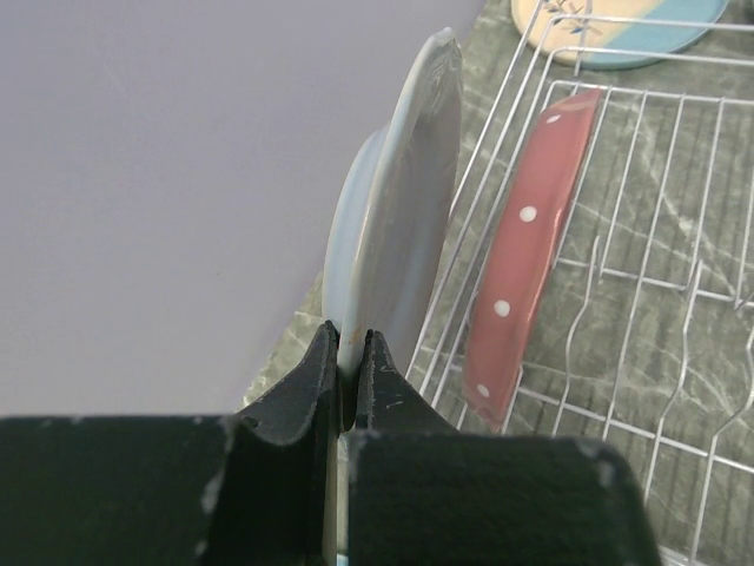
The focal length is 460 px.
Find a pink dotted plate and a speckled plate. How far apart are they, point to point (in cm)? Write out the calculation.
Pink dotted plate: at (530, 226), depth ~ 18.7 cm
Speckled plate: at (396, 291), depth ~ 19.0 cm
Difference in the image plane ~ 6.0 cm
Depth difference = 19.0 - 18.7 = 0.3 cm
Distance = sqrt(difference in the image plane**2 + depth difference**2) = sqrt(6.0**2 + 0.3**2) = 6.0 cm
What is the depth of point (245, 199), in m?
0.322
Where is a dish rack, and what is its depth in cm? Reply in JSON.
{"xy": [640, 362], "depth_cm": 33.4}
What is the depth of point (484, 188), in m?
0.428
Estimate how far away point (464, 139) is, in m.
0.458
